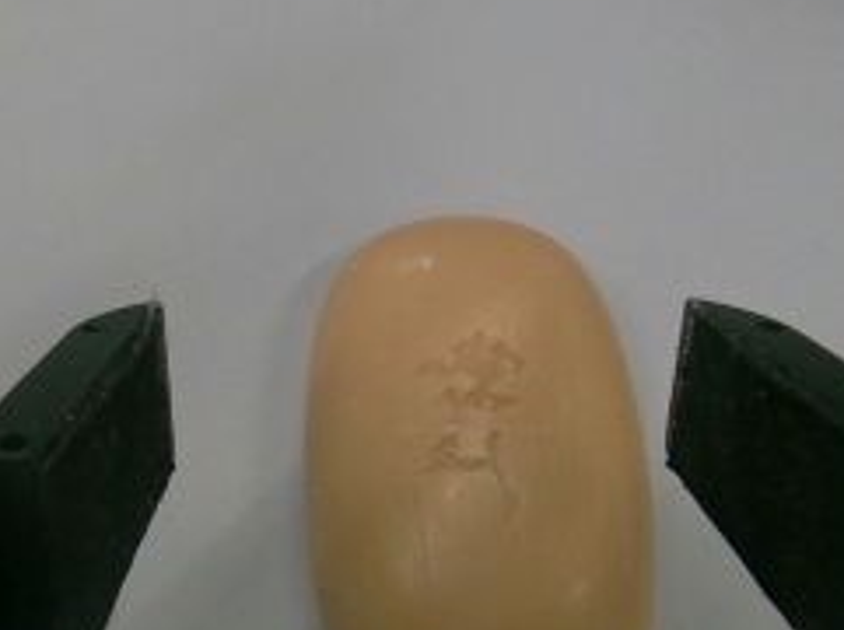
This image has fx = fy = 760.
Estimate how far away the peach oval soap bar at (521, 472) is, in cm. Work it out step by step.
Physical size ≈ 5.6 cm
Edge pixels: (306, 472), (642, 472)
Apparent size = 642 - 306 = 336 px
Depth = focal length · physical size / apparent size = 760 · 5.6 / 336 = 12.7 cm
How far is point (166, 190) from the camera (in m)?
0.179
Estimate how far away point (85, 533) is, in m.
0.074
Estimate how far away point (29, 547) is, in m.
0.068
